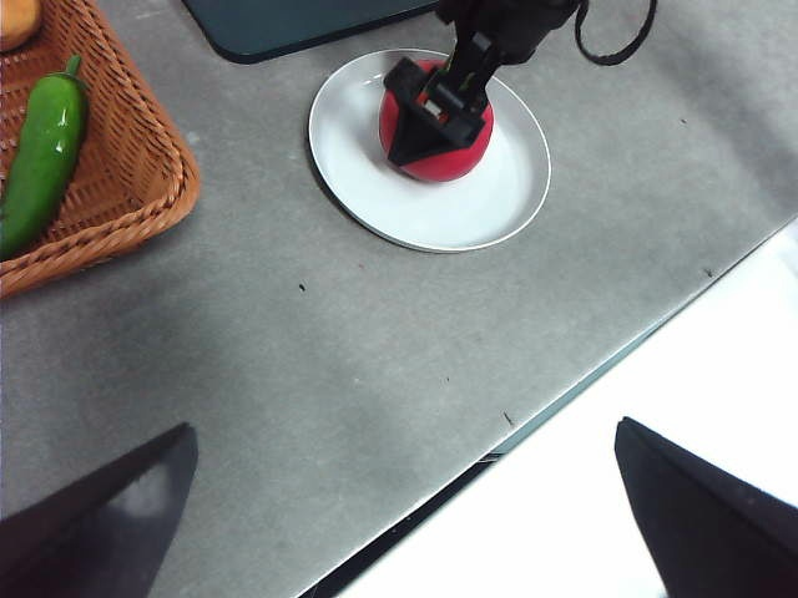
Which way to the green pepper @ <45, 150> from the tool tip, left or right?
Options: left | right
left

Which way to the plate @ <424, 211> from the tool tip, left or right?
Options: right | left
right

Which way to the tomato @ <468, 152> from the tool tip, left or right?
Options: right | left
right

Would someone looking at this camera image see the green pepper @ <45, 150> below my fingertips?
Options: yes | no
no

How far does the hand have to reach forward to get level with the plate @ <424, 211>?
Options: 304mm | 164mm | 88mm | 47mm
304mm

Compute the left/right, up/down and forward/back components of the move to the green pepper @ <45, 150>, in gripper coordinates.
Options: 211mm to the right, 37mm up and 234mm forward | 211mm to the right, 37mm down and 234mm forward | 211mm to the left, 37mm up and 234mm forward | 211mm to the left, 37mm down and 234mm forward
211mm to the left, 37mm up and 234mm forward

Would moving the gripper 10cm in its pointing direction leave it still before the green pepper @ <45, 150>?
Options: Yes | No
Yes

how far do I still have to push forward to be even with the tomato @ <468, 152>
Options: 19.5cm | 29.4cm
29.4cm

